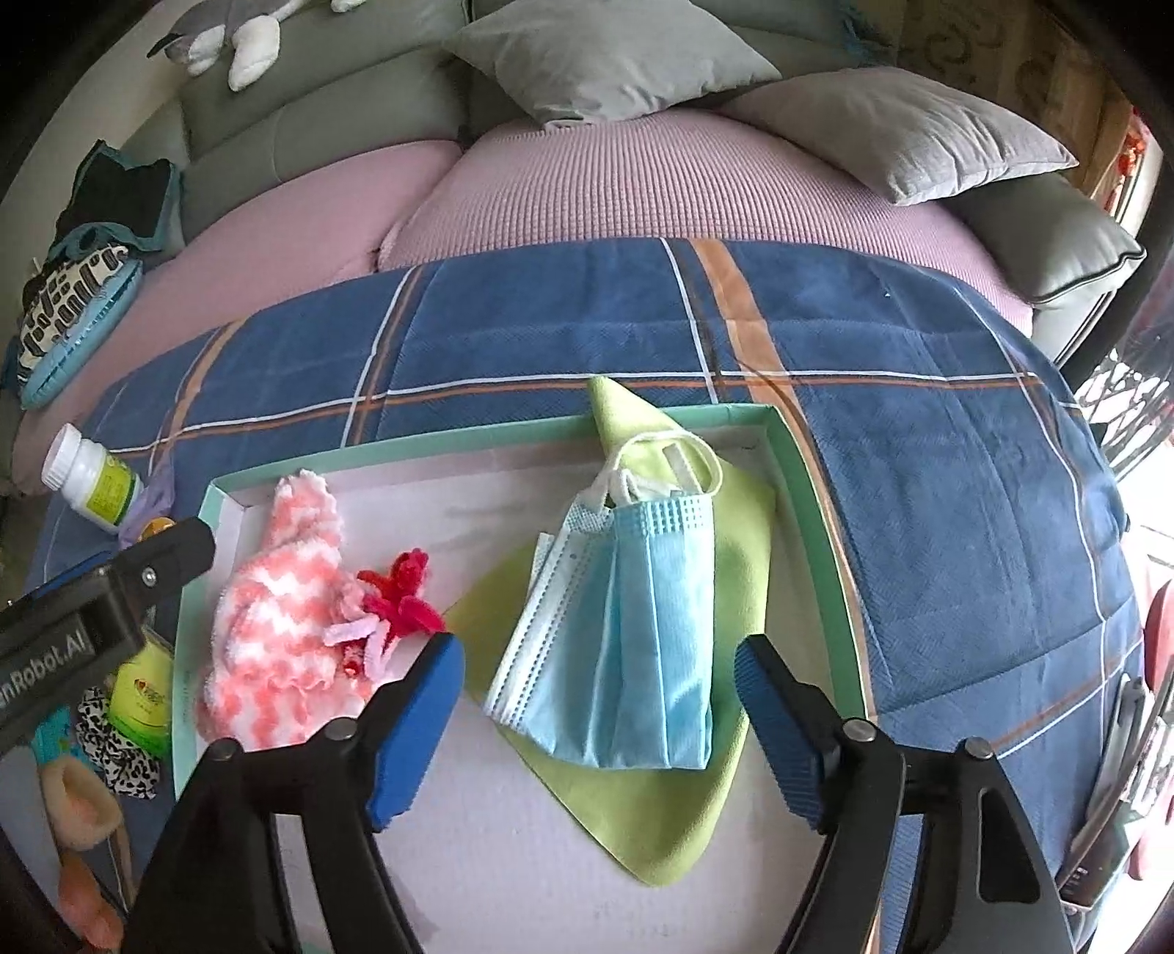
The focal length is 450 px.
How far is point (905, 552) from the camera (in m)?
0.170
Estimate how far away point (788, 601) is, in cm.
16.6
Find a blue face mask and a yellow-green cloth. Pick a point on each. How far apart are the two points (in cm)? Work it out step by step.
Blue face mask: pixel (605, 674), depth ≈ 13.9 cm
Yellow-green cloth: pixel (654, 820), depth ≈ 13.6 cm
Difference across the image ≈ 6.2 cm
Depth difference = 13.9 - 13.6 = 0.3 cm
Straight-line distance = √(difference across the image² + depth difference²) = √(6.2² + 0.3²) = 6.2 cm
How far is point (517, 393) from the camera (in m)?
0.224
